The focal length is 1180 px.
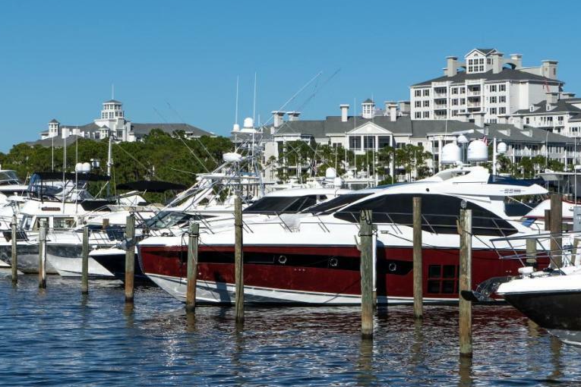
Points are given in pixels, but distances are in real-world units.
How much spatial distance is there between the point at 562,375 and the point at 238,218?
10.3m

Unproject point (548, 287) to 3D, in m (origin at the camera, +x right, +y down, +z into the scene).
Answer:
(4.76, 1.74, 22.05)

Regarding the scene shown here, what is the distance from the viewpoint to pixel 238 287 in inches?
1202

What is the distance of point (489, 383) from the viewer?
22376 millimetres

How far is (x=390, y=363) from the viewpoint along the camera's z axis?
2473cm

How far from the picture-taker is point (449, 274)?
1346 inches

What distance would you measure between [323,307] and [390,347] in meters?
7.52

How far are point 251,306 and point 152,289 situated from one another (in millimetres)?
10062

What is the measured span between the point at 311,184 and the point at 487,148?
623 centimetres

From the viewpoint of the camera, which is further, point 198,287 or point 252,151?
point 252,151

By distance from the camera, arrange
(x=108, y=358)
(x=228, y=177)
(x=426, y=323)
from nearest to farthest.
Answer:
(x=108, y=358), (x=426, y=323), (x=228, y=177)

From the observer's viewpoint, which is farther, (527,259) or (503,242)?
(503,242)

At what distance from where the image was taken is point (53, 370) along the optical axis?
954 inches

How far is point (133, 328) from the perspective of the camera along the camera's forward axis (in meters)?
30.9

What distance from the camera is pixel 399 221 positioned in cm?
3404

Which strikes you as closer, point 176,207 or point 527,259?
point 527,259

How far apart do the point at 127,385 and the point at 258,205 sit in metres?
15.0

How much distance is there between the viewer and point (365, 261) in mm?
26230

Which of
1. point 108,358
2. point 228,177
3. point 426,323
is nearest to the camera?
point 108,358

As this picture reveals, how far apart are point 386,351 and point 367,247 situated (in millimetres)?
2330

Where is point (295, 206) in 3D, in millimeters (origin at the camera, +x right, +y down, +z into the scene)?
(139, 412, 36663)

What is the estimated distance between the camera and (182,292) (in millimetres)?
35298

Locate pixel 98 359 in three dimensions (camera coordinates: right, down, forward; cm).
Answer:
(-420, 363, 2577)
